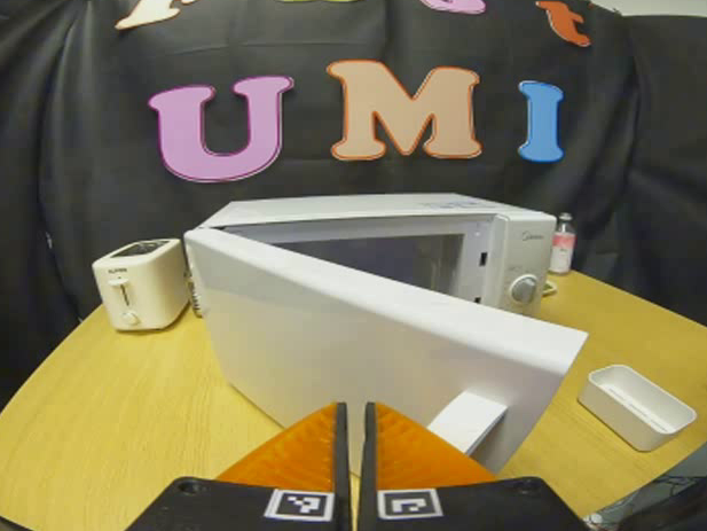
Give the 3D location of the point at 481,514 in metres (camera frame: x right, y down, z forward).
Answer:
(0.030, 0.065, 0.062)

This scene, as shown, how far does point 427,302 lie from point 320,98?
2.237 feet

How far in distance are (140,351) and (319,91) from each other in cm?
65.9

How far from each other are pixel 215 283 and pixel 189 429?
7.80 inches

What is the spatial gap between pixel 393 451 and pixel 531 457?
0.276 metres

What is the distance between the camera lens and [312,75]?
26.46 inches

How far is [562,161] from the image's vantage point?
84.3 centimetres

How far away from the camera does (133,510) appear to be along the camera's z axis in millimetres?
208

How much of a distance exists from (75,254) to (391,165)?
0.790m

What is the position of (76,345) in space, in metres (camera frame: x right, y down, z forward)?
(-0.501, 0.159, 0.504)

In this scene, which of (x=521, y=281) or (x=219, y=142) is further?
(x=219, y=142)

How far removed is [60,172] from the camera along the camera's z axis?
620mm

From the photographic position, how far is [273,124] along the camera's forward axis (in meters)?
0.700

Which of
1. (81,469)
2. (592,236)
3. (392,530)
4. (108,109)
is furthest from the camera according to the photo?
(592,236)

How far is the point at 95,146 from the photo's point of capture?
0.630 meters

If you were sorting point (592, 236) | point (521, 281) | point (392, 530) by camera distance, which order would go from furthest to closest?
point (592, 236)
point (521, 281)
point (392, 530)

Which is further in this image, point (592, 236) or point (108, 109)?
point (592, 236)

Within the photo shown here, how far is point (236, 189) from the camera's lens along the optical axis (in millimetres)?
745

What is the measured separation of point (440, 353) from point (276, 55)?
29.91 inches

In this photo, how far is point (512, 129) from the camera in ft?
2.580

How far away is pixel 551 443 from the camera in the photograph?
293mm

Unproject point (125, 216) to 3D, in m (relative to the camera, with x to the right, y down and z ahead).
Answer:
(-0.519, -0.131, 0.711)

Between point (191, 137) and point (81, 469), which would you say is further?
point (191, 137)
